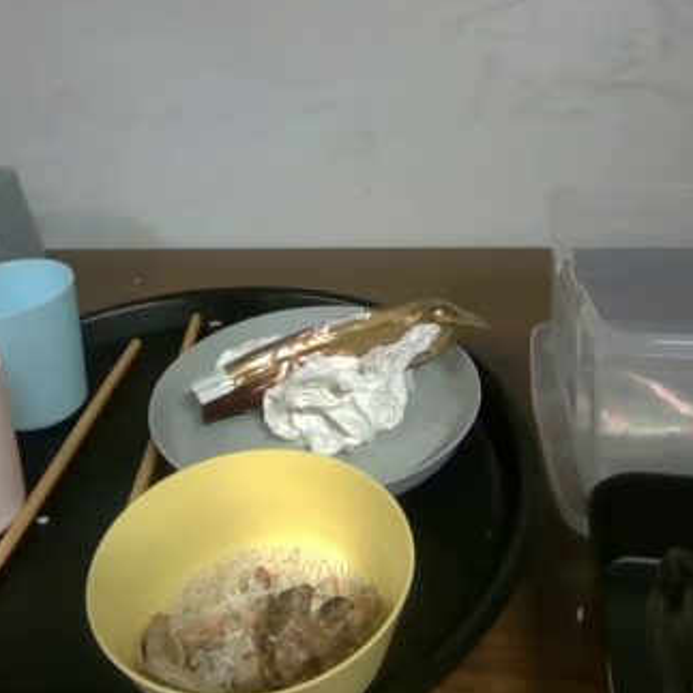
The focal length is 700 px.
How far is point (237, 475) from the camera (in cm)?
30.5
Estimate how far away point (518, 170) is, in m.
0.59
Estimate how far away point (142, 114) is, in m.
0.61
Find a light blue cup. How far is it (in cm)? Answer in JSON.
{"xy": [7, 288], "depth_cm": 42.4}
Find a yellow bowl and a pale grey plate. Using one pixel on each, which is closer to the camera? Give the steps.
Yellow bowl: at (273, 496), depth: about 30.7 cm
Pale grey plate: at (408, 449), depth: about 37.3 cm
Depths: 30.7 < 37.3
Answer: yellow bowl
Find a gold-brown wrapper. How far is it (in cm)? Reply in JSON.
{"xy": [230, 391], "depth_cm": 39.5}
